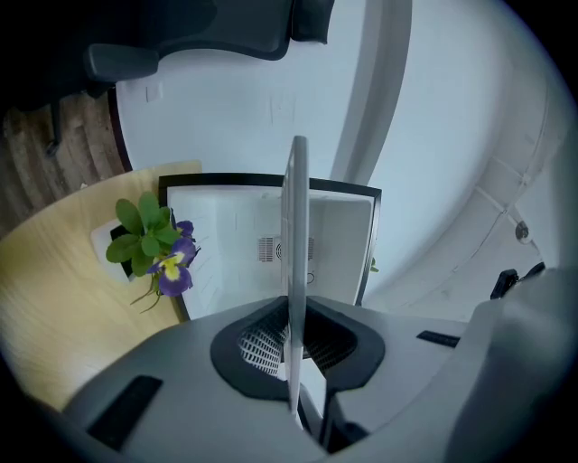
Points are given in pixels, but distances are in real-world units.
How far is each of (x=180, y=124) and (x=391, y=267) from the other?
7.526 feet

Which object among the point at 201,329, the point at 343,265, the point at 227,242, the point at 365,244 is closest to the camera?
the point at 201,329

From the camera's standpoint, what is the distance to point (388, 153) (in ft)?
1.773

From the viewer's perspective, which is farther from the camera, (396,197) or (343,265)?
(396,197)

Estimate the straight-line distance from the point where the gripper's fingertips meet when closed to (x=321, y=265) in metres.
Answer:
0.395

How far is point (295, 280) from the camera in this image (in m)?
0.087

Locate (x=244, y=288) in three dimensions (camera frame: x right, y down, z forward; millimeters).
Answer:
(-168, 213, 465)

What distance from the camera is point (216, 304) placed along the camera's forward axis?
1.231 ft

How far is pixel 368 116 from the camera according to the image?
51.9 cm

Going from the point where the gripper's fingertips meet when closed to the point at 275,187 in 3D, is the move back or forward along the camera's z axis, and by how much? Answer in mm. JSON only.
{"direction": "forward", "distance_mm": 116}

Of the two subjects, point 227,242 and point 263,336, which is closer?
point 263,336

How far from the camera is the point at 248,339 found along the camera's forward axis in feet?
0.204

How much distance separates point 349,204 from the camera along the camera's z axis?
1.104ft

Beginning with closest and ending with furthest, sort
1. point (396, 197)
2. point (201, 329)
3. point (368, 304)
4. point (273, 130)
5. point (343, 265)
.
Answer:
point (201, 329) < point (343, 265) < point (273, 130) < point (396, 197) < point (368, 304)

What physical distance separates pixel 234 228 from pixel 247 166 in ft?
1.275

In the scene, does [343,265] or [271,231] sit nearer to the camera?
[343,265]

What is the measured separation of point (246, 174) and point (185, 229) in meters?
0.126

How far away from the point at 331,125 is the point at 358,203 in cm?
51.9

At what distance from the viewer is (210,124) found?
0.472m

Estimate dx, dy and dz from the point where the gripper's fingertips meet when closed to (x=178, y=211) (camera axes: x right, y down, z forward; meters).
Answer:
(-0.227, -0.092, 0.112)

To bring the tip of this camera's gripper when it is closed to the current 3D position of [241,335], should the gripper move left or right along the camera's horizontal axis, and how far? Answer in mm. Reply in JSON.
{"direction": "left", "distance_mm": 33}

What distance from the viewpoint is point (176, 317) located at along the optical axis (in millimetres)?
233

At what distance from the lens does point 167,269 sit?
0.321 ft

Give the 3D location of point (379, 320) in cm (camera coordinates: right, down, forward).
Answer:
(5.2, 5.2, 6.2)

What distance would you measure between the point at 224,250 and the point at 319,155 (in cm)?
63.7

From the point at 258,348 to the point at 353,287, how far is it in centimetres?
32.1

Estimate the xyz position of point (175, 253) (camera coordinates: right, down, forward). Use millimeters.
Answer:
(-109, 22, 107)
